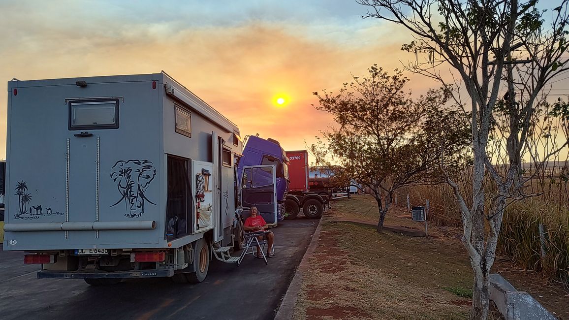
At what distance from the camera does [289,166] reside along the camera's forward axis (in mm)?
22344

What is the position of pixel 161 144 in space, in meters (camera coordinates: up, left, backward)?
(0.22, 1.70, -5.73)

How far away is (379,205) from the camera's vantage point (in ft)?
44.1

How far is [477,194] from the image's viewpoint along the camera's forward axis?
176 inches

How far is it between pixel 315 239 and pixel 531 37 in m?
7.55

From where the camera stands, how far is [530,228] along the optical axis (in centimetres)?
859

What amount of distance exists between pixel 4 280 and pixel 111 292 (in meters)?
2.86

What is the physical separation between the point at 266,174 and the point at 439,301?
9.64m

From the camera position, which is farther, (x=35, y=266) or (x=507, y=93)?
(x=35, y=266)

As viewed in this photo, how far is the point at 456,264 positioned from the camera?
9453mm

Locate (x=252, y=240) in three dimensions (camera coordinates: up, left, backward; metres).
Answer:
(-1.74, 0.68, -8.87)

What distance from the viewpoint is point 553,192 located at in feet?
32.4

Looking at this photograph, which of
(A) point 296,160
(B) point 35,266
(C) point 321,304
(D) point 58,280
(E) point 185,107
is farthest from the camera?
(A) point 296,160

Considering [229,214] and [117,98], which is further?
[229,214]

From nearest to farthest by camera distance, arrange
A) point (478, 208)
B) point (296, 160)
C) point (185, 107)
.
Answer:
point (478, 208) → point (185, 107) → point (296, 160)

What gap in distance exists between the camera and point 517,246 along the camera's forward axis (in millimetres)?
8992

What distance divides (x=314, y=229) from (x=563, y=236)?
8.53m

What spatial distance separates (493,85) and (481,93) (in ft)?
0.51

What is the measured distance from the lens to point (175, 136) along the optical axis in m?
6.18

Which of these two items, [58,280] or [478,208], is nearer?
[478,208]

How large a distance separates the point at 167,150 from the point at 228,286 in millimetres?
2684

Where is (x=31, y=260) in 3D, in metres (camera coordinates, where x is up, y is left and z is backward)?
(-1.42, 3.58, -5.84)

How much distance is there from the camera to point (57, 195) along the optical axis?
5680 millimetres
